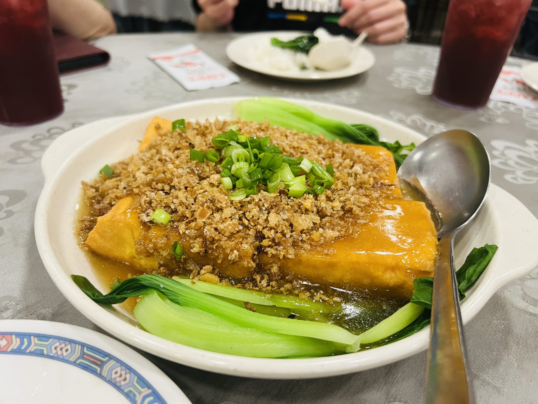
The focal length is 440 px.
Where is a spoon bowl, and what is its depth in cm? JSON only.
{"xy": [450, 175], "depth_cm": 26.2}
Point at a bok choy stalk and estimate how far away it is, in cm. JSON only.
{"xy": [215, 307], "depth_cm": 19.2}
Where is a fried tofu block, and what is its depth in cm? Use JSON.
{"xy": [374, 251], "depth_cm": 21.5}
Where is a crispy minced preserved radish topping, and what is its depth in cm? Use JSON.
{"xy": [247, 214], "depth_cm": 22.0}
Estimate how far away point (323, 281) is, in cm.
22.3
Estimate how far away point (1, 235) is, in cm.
25.5
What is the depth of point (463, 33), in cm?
39.1
